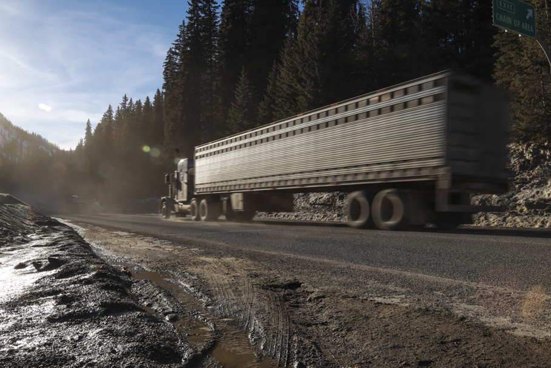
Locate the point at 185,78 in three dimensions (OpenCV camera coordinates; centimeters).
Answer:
(-1208, -1407, 5003)

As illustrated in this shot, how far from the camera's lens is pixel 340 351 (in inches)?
96.1

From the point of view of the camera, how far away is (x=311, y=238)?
30.7 ft

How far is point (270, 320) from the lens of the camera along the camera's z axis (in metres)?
3.14

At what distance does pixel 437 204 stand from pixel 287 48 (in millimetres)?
29068

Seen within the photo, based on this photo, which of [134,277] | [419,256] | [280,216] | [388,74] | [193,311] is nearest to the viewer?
[193,311]

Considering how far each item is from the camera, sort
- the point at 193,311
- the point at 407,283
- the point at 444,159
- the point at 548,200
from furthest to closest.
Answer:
the point at 548,200 → the point at 444,159 → the point at 407,283 → the point at 193,311

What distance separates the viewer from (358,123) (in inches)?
499

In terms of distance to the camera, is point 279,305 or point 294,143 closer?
point 279,305

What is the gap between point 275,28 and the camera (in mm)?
47562

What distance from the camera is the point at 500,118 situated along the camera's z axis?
10.9m

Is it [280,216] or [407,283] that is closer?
[407,283]

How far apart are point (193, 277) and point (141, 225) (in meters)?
11.9

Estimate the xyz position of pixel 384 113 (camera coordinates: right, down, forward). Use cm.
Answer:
(341, -220, 1177)

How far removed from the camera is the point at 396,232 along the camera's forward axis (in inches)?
405

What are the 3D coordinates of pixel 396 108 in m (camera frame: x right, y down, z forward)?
(3.67, -2.30, 11.38)

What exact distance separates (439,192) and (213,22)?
50.3 meters

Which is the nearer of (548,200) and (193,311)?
(193,311)

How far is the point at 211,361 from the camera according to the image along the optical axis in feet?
7.71

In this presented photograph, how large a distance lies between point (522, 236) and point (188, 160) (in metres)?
19.0

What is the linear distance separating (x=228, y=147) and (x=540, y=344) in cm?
1814

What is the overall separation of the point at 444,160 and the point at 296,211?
13.1m

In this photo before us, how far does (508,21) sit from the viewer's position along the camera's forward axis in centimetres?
1247
